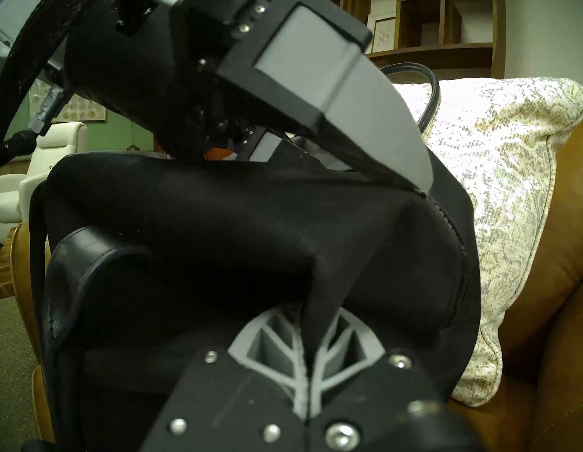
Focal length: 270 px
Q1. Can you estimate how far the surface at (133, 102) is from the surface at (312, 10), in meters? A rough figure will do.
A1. About 0.09 meters, straight-line.

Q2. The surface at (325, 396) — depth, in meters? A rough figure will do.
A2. I'd estimate 0.07 meters.

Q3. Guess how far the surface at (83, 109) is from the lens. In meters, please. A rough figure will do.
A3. 3.21 meters from the camera.

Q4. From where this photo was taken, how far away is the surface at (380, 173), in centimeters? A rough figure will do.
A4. Roughly 10 centimeters.

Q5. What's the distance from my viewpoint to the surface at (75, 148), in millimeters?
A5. Its depth is about 2152 millimeters.

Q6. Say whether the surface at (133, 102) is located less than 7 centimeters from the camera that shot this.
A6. no

